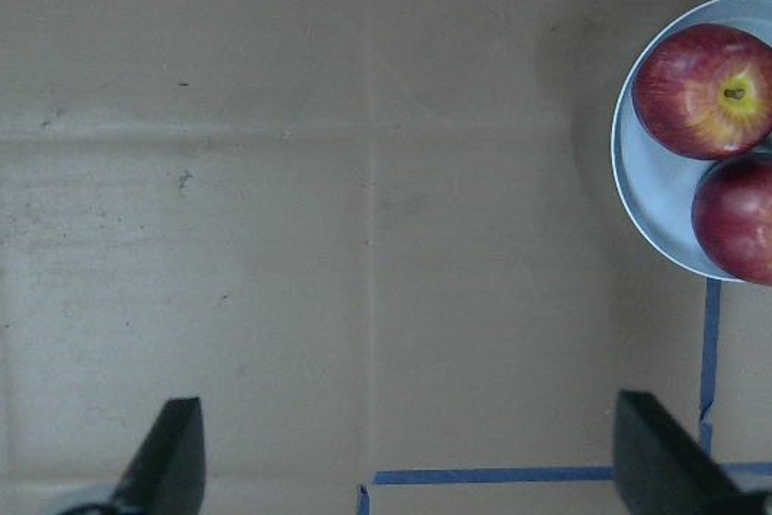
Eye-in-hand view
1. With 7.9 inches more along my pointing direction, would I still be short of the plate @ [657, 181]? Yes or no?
yes
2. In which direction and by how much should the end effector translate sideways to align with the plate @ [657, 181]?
right: 0.181 meters
